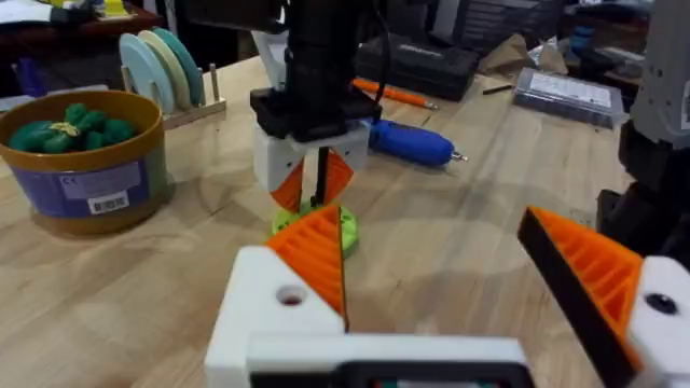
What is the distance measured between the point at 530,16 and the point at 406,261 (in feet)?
4.124

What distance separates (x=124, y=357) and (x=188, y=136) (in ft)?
1.127

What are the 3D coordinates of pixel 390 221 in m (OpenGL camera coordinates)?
(0.056, -0.027, -0.451)

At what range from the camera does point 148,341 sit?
0.303 meters

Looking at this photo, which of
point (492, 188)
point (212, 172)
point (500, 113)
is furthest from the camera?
point (500, 113)

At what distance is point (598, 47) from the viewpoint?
1296mm

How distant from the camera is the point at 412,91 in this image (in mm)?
793

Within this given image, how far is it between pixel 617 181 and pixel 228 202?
1.831ft

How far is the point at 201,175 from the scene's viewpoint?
19.16 inches

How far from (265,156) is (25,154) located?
0.628ft

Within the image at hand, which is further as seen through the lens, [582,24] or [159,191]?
[582,24]

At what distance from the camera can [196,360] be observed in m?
0.294

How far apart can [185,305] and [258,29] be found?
23.2 cm

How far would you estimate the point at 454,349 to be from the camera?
10.2cm

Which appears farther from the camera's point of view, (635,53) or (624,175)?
(635,53)

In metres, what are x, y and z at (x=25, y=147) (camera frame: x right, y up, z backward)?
(-0.278, 0.045, -0.344)

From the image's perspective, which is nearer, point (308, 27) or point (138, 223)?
point (308, 27)

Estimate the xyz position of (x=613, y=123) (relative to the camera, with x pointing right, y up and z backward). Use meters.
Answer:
(0.510, 0.140, -0.735)

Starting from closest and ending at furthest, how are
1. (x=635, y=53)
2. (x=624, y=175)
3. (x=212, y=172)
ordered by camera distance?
(x=212, y=172), (x=624, y=175), (x=635, y=53)

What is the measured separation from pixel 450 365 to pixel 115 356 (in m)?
0.284

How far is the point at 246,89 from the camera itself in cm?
71.2

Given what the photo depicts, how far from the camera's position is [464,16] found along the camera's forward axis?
1.374 metres

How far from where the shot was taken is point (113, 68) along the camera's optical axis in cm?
152.6
